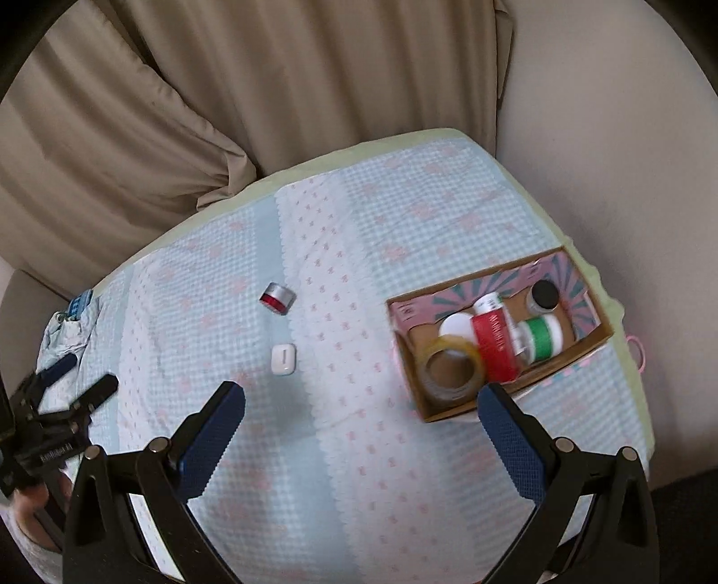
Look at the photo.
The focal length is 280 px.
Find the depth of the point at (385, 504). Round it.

0.32 m from the camera.

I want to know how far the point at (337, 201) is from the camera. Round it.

Around 0.59 m.

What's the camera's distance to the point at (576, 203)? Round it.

I'd estimate 0.50 m.

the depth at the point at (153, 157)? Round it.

0.55 m, roughly.

